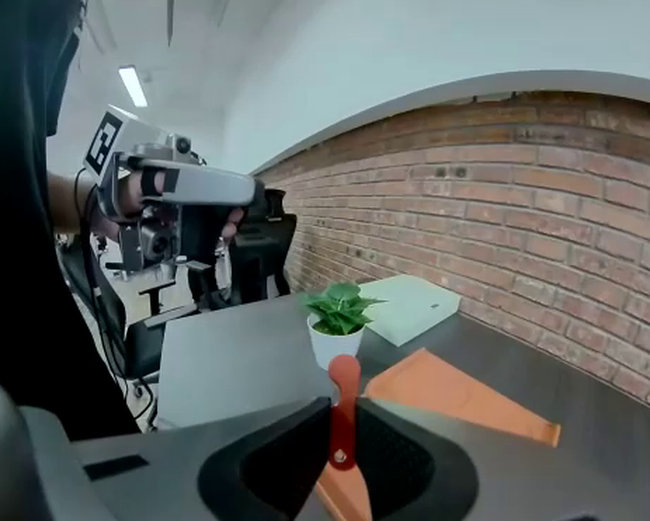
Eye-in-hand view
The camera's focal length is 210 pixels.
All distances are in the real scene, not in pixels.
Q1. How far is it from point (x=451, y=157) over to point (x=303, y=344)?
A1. 72.8 centimetres

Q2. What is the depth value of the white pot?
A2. 34.8 centimetres

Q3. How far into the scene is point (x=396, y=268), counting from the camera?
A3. 86.1 centimetres

